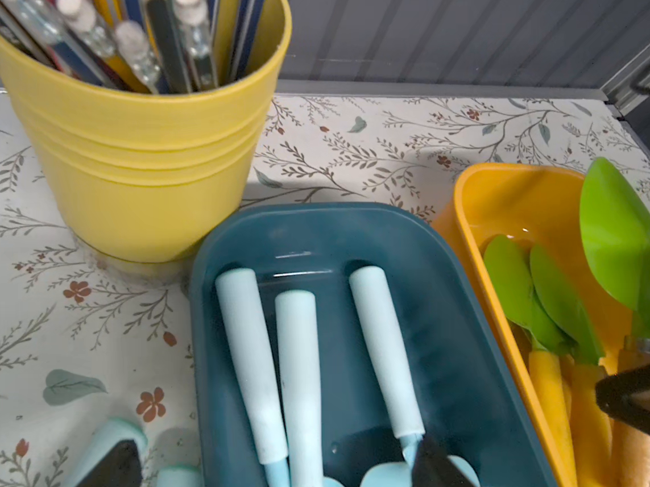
The left/right gap between the gripper fingers and the dark teal plastic box located at <317, 220> measures three centimetres to the right.
The fingertips would draw level with the dark teal plastic box located at <317, 220> after a forward move of sixteen centimetres.
